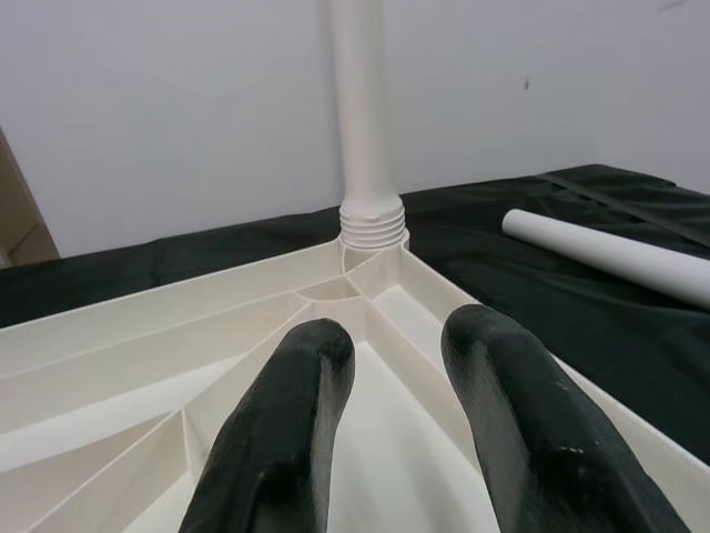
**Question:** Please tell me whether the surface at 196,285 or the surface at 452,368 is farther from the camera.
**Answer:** The surface at 196,285

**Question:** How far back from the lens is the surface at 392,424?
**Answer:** 19.0 cm

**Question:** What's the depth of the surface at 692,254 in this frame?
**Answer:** 33.8 cm

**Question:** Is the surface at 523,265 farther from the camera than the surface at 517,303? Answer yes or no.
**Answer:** Yes

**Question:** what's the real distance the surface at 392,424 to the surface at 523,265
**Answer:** 18.7 cm

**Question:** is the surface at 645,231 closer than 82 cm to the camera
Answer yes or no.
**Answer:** Yes

